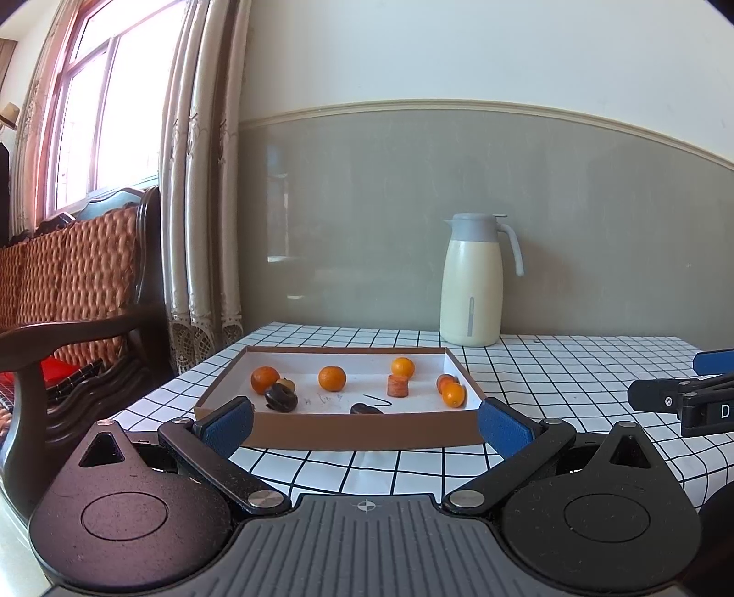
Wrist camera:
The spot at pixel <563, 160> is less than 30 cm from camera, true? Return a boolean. false
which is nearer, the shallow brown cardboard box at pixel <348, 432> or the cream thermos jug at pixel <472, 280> the shallow brown cardboard box
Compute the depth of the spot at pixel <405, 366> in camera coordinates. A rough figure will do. about 52 cm
